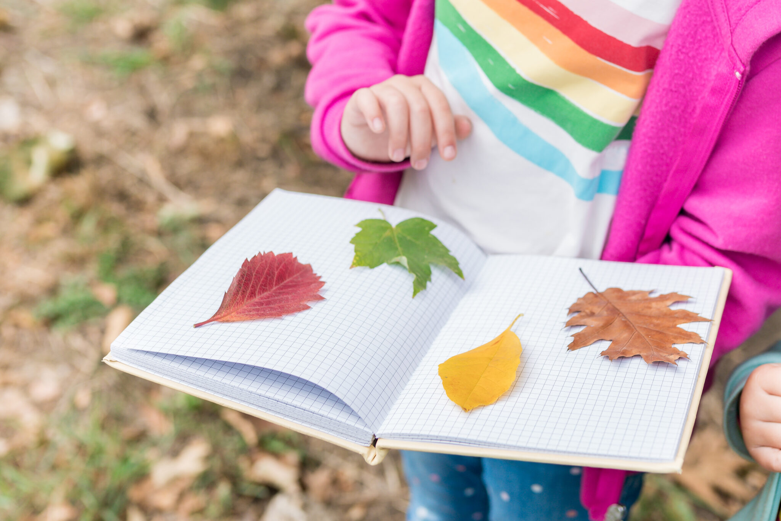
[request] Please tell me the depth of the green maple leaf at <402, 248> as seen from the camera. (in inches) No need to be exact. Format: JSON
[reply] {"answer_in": 16}
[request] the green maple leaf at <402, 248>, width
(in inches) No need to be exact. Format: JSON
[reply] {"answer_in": 2}
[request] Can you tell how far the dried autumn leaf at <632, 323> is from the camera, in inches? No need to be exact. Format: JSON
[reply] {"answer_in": 14}
